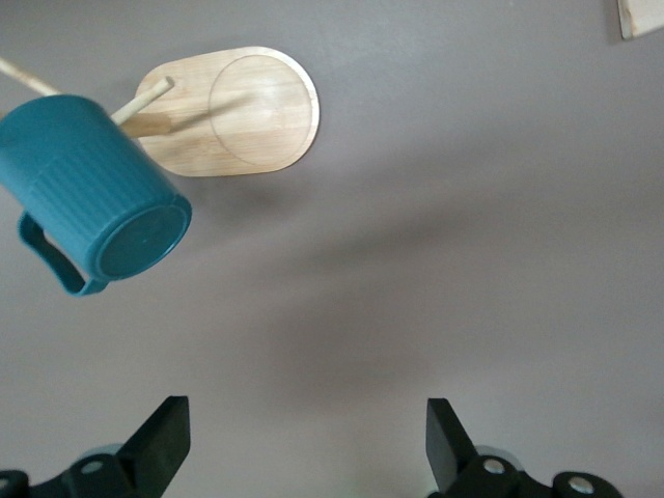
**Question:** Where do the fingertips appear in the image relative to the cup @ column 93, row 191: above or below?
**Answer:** below

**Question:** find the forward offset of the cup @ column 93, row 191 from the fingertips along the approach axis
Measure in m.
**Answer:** 0.082 meters

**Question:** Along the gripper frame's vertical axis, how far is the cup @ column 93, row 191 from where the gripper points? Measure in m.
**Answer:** 0.092 meters up

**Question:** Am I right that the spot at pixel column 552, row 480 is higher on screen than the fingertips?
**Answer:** no

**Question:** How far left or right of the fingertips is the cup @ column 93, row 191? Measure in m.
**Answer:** 0.134 meters left

